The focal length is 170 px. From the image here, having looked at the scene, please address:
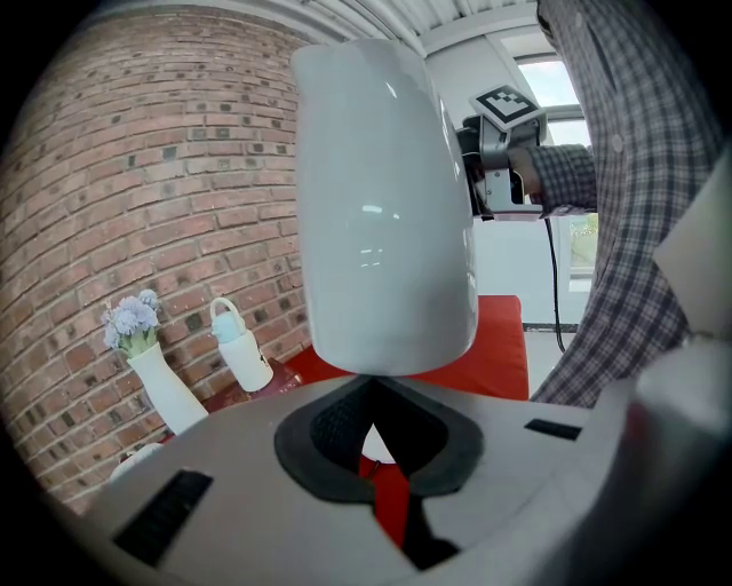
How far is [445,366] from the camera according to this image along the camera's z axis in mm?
342

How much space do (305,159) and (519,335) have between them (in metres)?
0.527

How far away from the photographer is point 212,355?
34.9 cm

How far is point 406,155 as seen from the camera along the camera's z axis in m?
0.073

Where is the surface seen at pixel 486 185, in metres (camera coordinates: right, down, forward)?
(0.128, -0.113, 0.148)

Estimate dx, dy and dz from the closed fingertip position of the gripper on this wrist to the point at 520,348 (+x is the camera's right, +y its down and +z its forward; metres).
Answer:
(0.342, 0.078, 0.197)

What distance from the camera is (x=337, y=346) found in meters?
0.098

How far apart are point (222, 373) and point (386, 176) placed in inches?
22.58

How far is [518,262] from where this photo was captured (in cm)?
111.9

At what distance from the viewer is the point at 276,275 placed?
1.623ft

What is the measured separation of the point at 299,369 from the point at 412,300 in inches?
19.21

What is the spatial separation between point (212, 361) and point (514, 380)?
27.35 inches

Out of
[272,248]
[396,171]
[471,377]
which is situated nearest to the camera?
[396,171]

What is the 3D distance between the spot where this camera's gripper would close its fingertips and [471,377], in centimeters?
29.2

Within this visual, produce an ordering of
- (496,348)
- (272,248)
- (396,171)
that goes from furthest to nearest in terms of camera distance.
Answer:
1. (272,248)
2. (496,348)
3. (396,171)

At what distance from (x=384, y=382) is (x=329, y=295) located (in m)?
0.058

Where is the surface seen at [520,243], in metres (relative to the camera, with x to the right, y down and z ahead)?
(1.194, -0.373, 1.060)

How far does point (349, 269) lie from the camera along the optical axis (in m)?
0.086

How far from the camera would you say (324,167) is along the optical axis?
0.262 feet

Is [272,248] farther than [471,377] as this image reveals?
Yes

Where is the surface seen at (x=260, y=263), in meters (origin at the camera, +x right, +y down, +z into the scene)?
(-0.317, -0.080, 0.457)

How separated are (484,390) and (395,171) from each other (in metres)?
0.358

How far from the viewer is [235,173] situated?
1.220 feet

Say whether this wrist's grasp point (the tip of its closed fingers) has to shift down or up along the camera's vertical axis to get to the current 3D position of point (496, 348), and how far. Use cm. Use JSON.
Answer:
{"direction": "down", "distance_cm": 8.1}

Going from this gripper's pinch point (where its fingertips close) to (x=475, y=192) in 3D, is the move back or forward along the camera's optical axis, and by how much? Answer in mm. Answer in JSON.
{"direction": "forward", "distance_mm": 68}

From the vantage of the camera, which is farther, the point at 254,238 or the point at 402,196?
the point at 254,238

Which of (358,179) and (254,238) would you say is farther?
(254,238)
